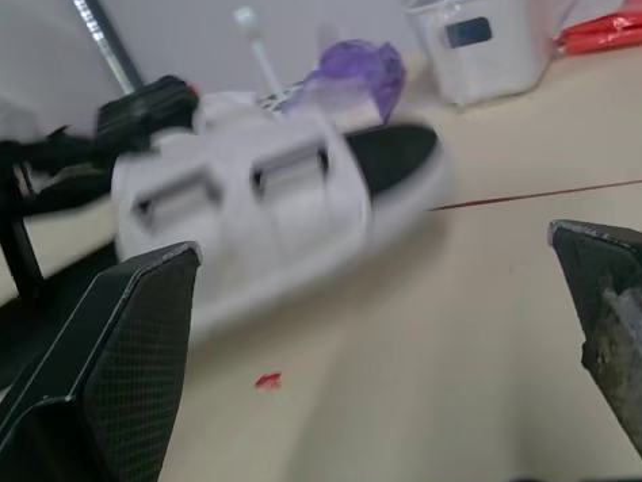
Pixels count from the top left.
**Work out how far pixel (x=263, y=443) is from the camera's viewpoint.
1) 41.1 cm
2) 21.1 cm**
2

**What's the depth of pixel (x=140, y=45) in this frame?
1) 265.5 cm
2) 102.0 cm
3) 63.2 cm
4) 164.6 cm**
2

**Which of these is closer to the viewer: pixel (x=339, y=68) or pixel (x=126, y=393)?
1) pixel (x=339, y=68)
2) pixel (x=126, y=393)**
2

